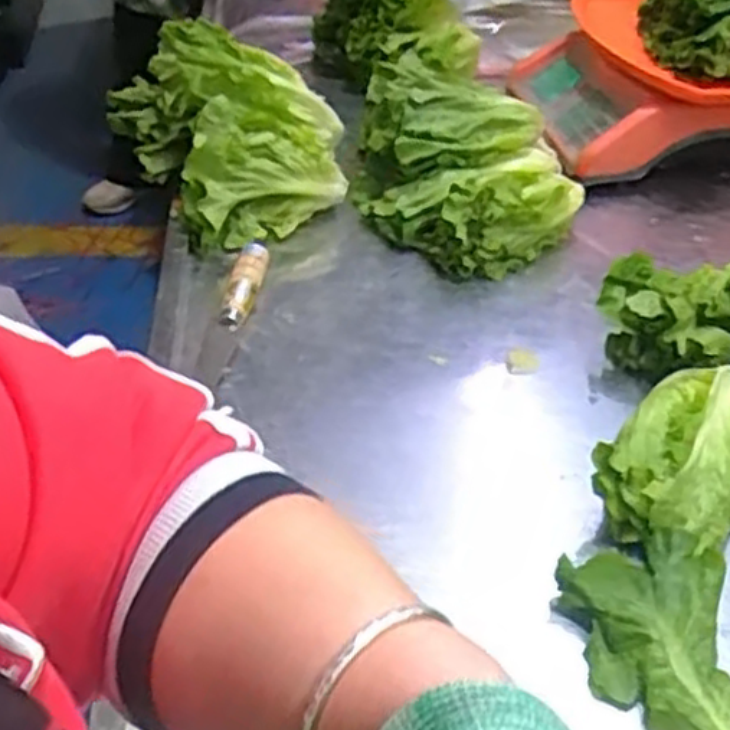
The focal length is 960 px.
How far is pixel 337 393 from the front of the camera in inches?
29.09

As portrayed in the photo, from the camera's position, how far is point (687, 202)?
3.184ft

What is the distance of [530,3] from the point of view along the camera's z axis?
134.2 cm

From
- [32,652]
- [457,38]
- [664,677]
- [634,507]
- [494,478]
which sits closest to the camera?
[32,652]

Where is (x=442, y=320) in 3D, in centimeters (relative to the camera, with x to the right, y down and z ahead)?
(6.4, -3.7, 79.1)

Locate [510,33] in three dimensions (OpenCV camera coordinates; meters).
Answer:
(0.198, -0.452, 1.275)

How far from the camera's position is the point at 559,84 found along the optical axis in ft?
3.377

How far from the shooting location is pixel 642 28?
101.7 cm

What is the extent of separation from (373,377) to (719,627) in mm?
306

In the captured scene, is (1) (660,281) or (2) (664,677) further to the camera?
(1) (660,281)

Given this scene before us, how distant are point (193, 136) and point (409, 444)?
1.180 feet

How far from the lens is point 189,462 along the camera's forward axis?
34.1 cm

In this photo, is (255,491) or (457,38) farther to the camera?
(457,38)

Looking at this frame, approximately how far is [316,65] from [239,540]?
3.254 feet

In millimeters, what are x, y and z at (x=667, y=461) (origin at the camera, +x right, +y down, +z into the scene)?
(195, 62, 614)

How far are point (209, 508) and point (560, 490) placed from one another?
388 millimetres

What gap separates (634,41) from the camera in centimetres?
102.8

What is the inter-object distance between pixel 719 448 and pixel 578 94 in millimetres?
521

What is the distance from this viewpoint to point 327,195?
882 millimetres

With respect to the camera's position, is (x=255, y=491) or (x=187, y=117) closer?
(x=255, y=491)

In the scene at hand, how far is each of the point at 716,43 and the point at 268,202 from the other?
0.444 m

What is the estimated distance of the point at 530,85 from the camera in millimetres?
1065

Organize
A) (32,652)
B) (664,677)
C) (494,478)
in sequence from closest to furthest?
(32,652) → (664,677) → (494,478)
